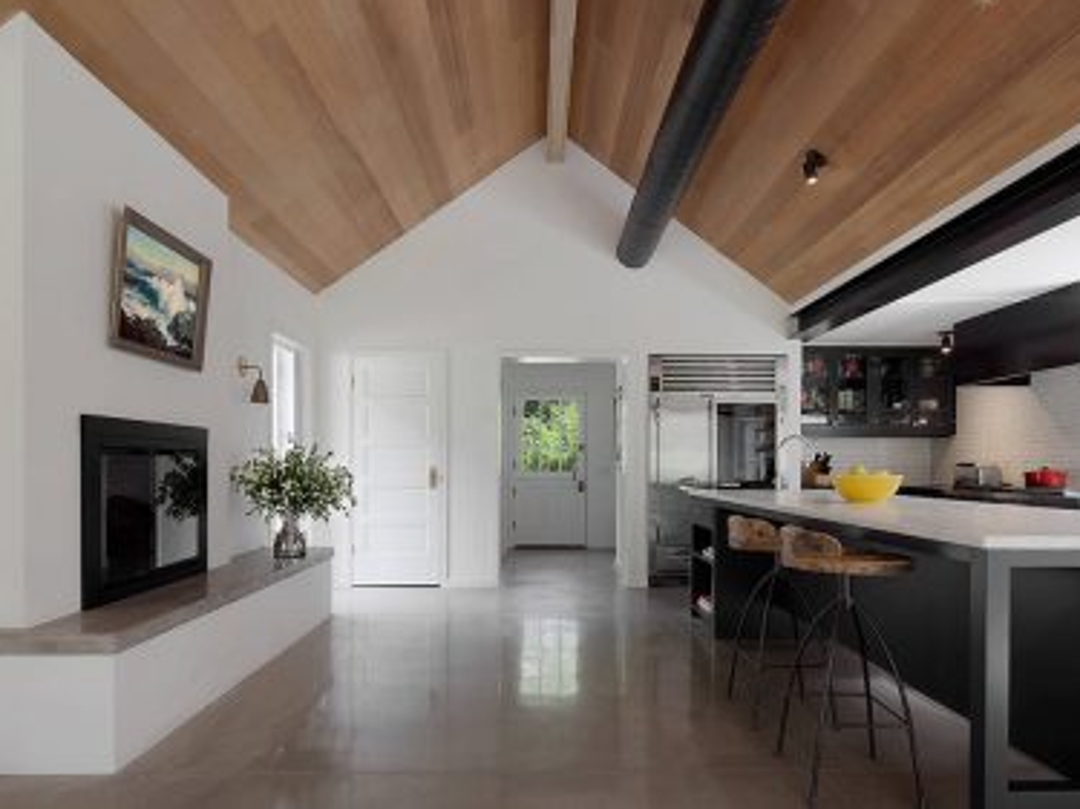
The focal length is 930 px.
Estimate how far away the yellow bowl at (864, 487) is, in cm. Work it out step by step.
Edges: (833, 483), (902, 483)
Actual size ~ 30.6 cm
Size in pixels = 902 - 833 = 69 px
Depth = focal length * actual size / size in pixels = 930 * 30.6 / 69 = 412.4 cm
